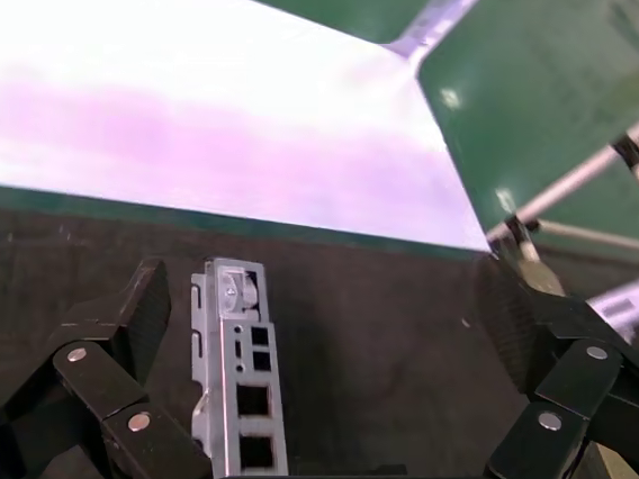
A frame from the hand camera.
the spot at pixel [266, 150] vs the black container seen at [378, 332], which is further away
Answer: The spot at pixel [266, 150]
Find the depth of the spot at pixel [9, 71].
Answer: 39.0 cm
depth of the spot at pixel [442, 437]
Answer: 27.0 cm
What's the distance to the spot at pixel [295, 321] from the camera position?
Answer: 26.4 cm
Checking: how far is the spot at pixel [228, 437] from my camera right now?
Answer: 19.2 cm
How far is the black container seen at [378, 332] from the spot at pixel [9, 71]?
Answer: 36.4 cm
